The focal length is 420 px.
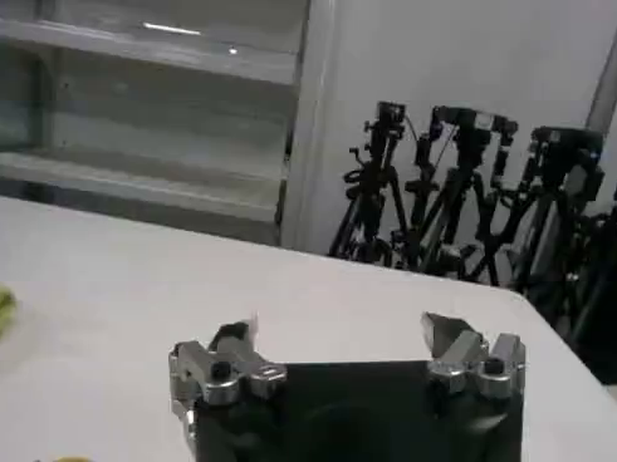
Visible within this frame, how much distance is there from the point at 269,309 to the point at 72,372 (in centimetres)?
19.8

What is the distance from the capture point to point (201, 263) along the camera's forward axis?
0.564 meters

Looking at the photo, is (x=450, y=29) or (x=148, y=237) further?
(x=450, y=29)

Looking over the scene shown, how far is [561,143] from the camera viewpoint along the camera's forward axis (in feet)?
3.765

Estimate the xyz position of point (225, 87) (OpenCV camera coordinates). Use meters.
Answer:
(-0.276, -0.481, 1.420)

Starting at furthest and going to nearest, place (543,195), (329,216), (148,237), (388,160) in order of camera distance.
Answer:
(329,216)
(543,195)
(388,160)
(148,237)

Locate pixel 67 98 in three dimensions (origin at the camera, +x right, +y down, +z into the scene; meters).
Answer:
(-0.828, -0.455, 1.483)

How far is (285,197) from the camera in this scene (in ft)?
3.346

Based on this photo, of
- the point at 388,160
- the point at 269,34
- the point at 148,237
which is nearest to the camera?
the point at 148,237

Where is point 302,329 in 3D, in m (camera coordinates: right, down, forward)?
(-0.006, 0.103, 0.434)

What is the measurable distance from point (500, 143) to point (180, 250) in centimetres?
108.0

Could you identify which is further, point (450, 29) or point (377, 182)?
point (450, 29)

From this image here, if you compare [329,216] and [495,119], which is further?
[329,216]

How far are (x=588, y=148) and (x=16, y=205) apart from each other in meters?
1.269

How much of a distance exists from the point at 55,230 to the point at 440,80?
1359mm

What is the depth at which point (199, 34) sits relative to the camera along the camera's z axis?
141.9cm

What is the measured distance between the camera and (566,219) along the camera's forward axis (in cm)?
111.2

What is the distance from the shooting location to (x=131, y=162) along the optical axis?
142.0cm

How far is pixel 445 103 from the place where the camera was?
1.534 meters

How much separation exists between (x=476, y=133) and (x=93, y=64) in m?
1.269

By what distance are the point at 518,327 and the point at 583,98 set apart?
140.3 centimetres

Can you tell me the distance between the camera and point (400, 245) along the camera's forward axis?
4.162 ft

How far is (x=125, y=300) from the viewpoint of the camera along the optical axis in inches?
17.36
